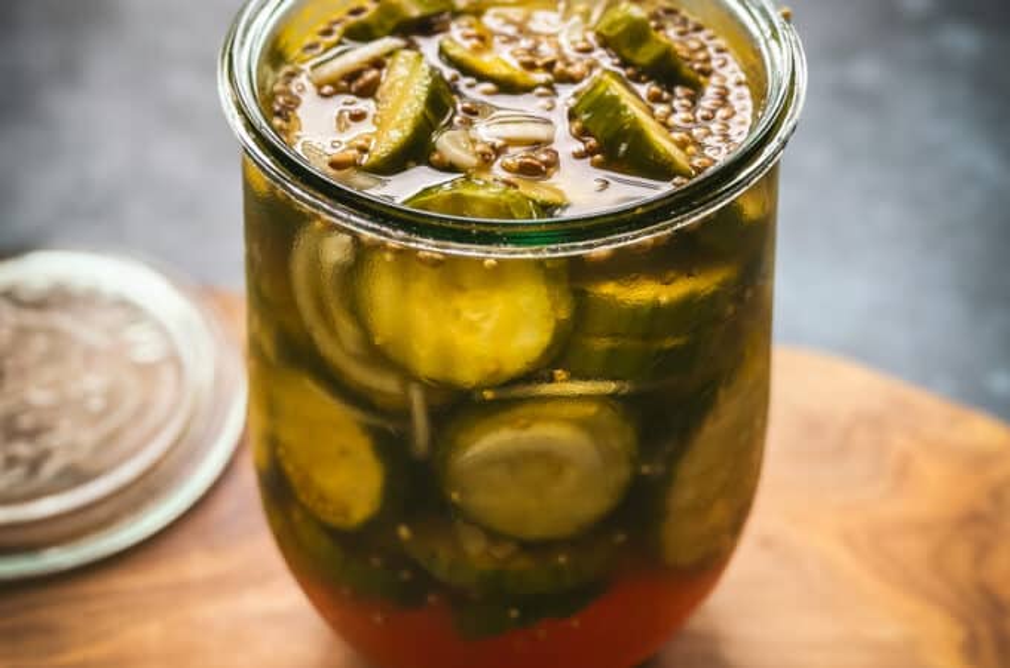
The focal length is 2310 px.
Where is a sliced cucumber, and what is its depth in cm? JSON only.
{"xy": [719, 471], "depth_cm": 41.6}
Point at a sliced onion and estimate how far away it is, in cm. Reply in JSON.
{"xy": [354, 60], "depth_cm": 41.5}
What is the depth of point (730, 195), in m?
0.377
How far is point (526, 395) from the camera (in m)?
0.378
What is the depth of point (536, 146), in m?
0.392
